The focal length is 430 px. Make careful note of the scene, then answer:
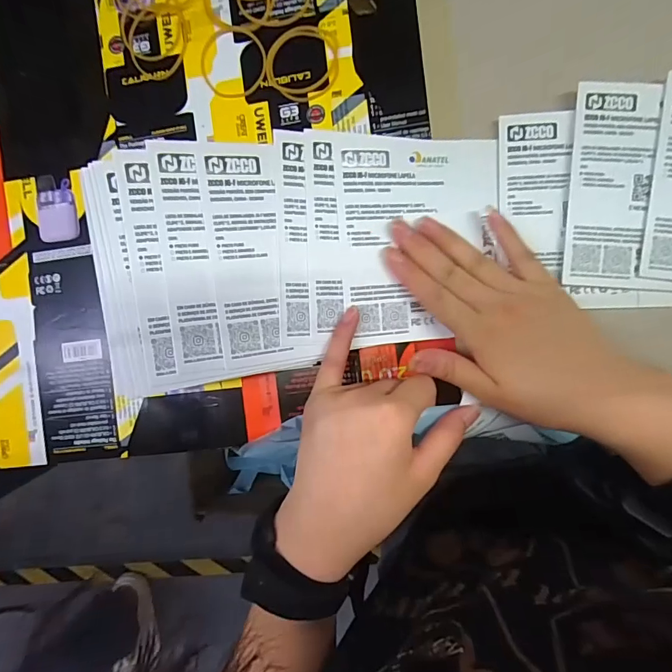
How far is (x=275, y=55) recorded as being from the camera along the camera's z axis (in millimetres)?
287

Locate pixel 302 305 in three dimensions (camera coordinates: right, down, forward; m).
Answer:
(-0.019, -0.018, 0.249)

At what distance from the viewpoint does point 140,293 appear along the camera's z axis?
0.222 metres

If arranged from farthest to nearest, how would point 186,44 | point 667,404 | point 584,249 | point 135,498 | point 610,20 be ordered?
point 135,498 → point 610,20 → point 186,44 → point 584,249 → point 667,404

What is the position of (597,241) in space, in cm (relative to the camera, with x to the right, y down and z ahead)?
(15.7, -5.7, 26.1)

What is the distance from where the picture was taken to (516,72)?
2.096 ft

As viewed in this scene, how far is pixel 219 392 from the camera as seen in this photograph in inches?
11.88

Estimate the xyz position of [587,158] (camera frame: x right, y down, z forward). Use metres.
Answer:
(0.151, -0.107, 0.260)

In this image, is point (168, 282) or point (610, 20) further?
point (610, 20)

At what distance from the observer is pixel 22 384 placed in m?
0.319

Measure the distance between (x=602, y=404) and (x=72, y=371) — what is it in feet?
1.121

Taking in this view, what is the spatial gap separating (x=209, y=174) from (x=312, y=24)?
0.140 metres

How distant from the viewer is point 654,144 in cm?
25.6

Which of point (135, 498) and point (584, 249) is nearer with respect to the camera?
point (584, 249)

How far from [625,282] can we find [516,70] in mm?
526

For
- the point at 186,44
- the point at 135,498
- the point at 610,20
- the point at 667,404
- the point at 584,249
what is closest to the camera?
the point at 667,404

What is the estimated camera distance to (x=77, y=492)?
47.19 inches

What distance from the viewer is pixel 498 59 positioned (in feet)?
2.105

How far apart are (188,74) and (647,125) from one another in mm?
293

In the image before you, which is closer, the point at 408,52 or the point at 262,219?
the point at 262,219

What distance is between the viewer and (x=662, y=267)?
10.09 inches

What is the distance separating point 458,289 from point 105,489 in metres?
1.302

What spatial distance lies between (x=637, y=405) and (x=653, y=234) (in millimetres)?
110
